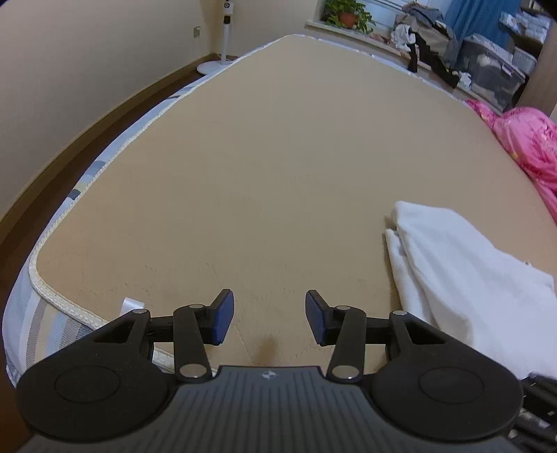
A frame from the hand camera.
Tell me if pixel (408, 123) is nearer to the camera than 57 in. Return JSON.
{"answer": true}
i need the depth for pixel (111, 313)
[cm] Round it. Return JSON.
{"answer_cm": 21}
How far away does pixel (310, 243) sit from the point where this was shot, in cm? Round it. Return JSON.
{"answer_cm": 31}
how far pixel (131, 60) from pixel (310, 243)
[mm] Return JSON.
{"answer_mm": 1655}
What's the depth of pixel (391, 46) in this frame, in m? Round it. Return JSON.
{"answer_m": 1.59}
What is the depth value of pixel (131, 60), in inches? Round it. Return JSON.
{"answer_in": 47}
